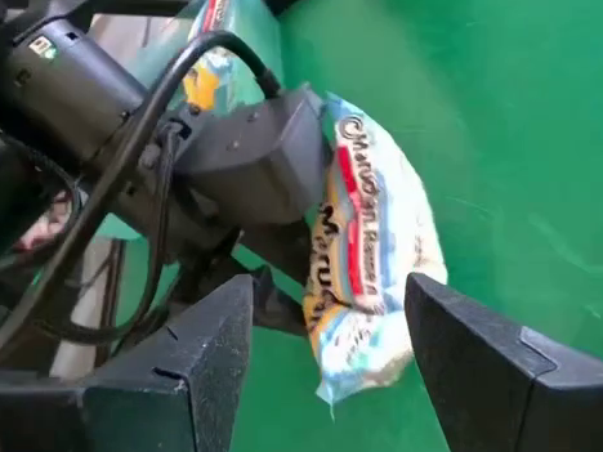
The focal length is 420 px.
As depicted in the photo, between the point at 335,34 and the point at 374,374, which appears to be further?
the point at 335,34

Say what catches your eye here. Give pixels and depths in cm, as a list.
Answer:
- packet [373, 241]: 16.3 cm

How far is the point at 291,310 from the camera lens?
21.3 cm

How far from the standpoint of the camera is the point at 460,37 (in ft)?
0.921

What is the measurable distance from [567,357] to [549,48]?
0.233 metres

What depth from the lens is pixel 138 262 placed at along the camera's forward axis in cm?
44.5

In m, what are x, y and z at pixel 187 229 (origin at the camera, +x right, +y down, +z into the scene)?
(-0.052, 0.002, 0.192)

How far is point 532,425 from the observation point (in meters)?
0.060

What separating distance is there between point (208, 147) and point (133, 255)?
1.052ft

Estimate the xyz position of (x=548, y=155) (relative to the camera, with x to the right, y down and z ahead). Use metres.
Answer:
(0.128, -0.037, 0.217)

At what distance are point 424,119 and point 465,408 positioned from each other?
229mm

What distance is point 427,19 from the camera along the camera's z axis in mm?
305

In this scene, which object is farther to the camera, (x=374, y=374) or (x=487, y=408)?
(x=374, y=374)

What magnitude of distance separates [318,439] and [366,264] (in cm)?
13.8

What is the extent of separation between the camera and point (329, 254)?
171 mm

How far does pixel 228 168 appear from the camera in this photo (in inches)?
6.37

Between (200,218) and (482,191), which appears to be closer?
(200,218)

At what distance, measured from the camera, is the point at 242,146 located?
6.46 inches
